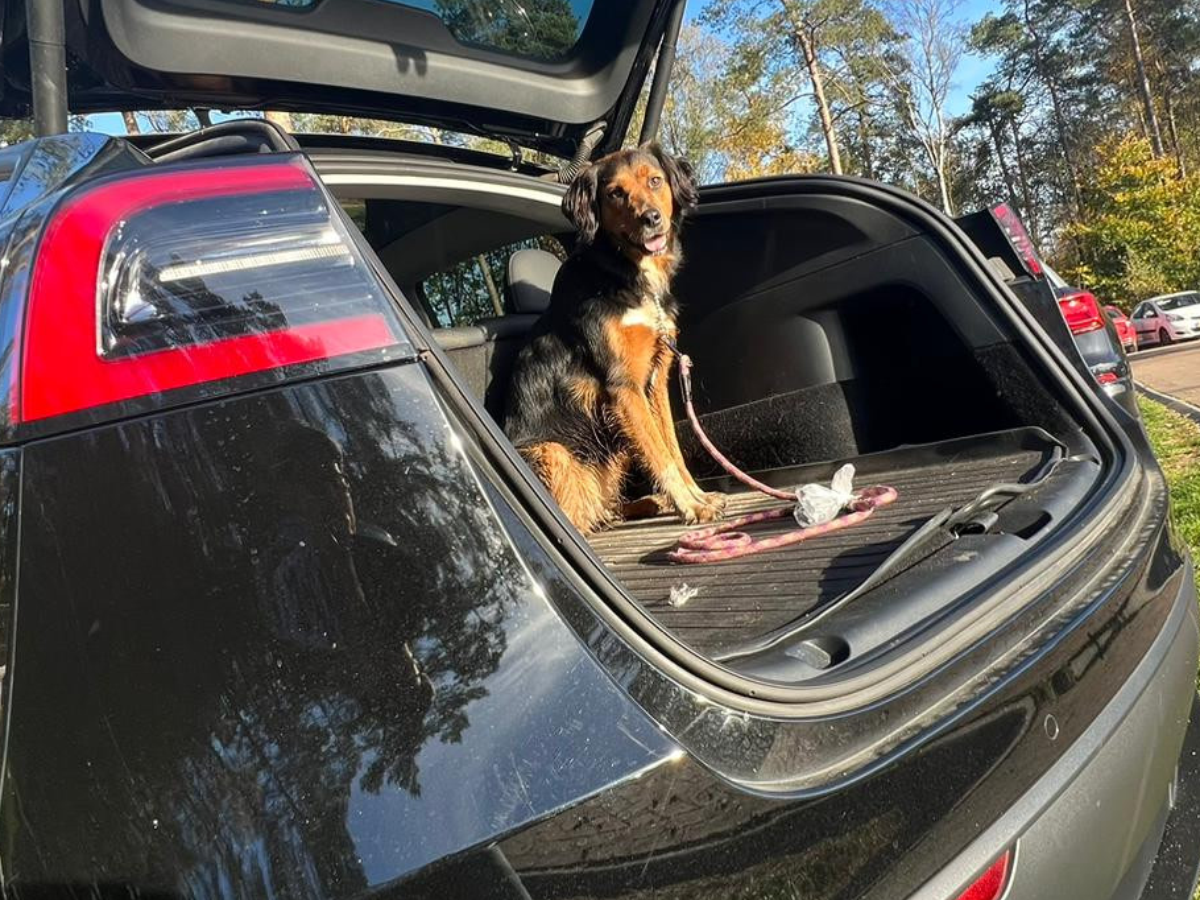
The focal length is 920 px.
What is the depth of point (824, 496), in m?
2.512
